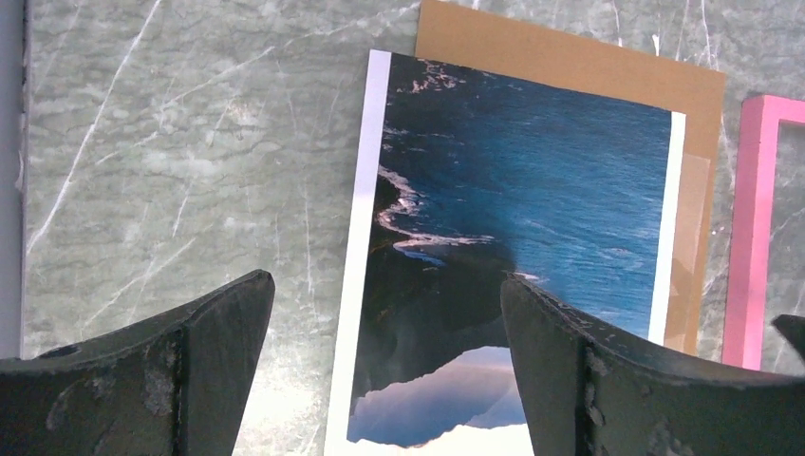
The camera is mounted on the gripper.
**Question:** Would the hand remain short of the pink frame rail at <767, 111> following a 60 centimetres forward move along its axis?
**Answer:** no

**Question:** How far to go forward till I'm level with the brown backing board at <478, 40> in cm? Reply in plain English.
**Answer:** The approach depth from the fingertips to the brown backing board at <478, 40> is about 25.8 centimetres.

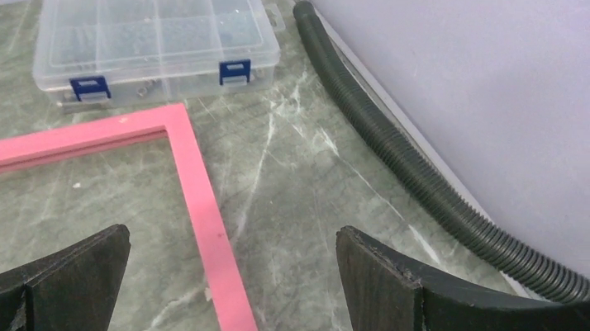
**Question:** Would the hand remain short of the black ribbed hose at <554, 281> following a 0.9 centimetres forward move along its axis?
**Answer:** yes

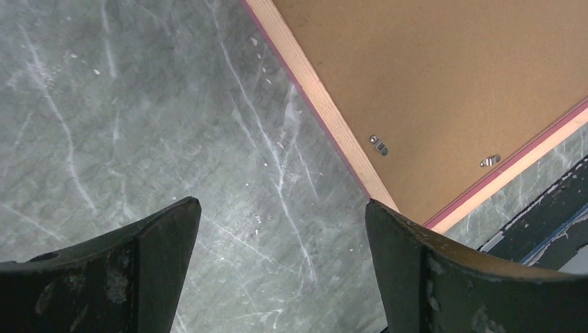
**Question:** Would the hand remain short of the small metal clip at <376, 142> following a 6.2 centimetres forward move along its axis?
**Answer:** yes

